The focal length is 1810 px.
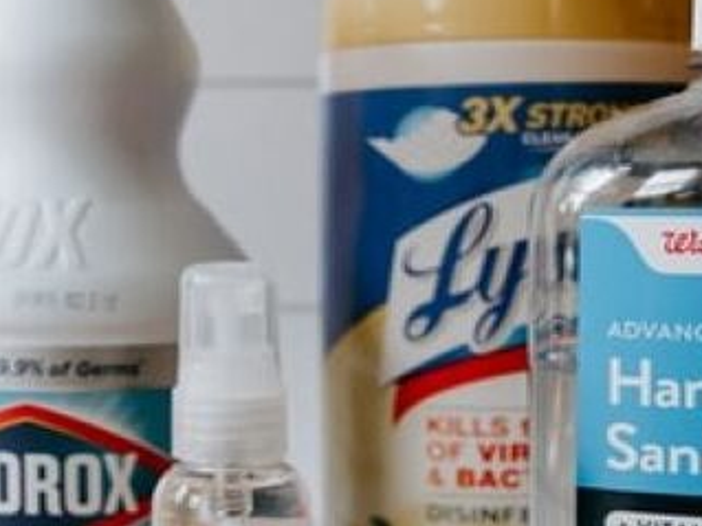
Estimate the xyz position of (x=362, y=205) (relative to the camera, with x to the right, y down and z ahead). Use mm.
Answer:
(4, -21, 660)

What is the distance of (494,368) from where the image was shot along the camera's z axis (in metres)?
0.64

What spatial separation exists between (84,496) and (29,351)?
0.05m

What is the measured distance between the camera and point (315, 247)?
0.81 meters

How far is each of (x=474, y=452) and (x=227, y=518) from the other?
0.15 m

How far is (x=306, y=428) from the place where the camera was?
2.70 ft

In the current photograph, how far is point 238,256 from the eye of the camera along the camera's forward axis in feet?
2.04

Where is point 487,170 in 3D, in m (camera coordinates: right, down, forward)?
(0.05, -0.03, 0.63)

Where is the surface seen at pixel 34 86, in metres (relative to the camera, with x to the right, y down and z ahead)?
(-0.10, -0.06, 0.60)

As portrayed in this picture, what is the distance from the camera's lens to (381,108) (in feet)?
2.12

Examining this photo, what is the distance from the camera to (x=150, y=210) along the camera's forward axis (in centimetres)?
60

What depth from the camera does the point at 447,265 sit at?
2.12 ft

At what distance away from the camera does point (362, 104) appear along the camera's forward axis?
25.7 inches

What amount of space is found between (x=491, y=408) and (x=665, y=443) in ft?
0.42

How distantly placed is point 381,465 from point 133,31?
182mm

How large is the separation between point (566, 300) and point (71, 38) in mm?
183

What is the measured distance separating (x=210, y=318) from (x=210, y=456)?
0.04 metres

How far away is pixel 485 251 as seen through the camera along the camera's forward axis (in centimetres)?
64
